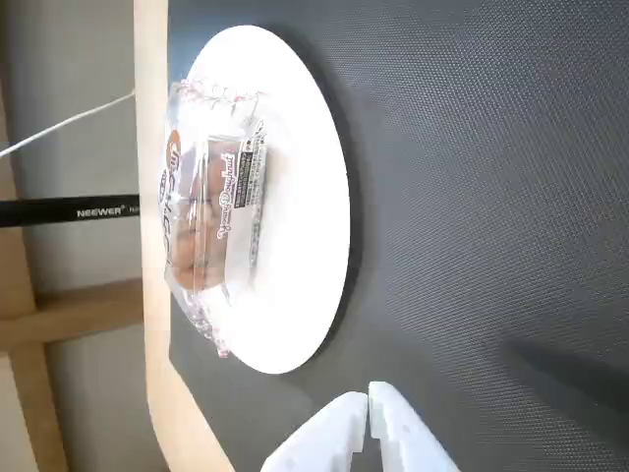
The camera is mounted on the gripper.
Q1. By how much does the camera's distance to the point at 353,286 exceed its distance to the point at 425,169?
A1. Around 3.1 centimetres.

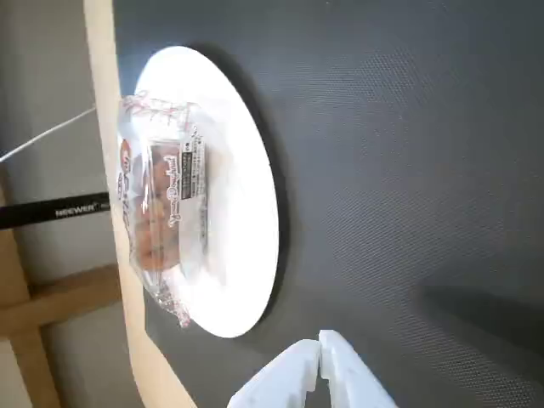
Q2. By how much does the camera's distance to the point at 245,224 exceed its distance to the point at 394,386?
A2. Around 4.8 centimetres.

